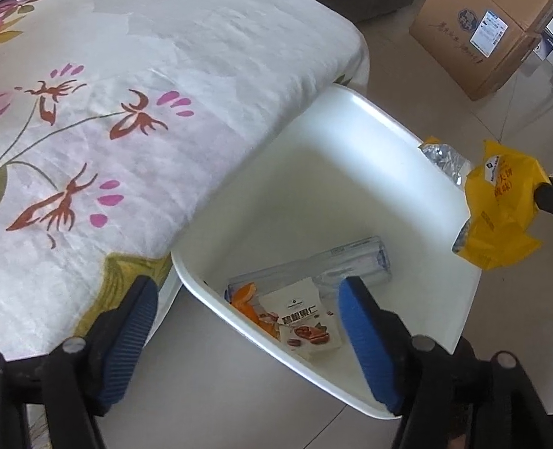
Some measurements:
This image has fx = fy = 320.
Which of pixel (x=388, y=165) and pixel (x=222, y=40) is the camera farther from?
That's pixel (x=388, y=165).
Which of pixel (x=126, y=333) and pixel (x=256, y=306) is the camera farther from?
That's pixel (x=256, y=306).
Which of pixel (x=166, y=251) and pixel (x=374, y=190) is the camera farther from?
That's pixel (x=374, y=190).
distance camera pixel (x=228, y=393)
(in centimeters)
39.0 cm, roughly.
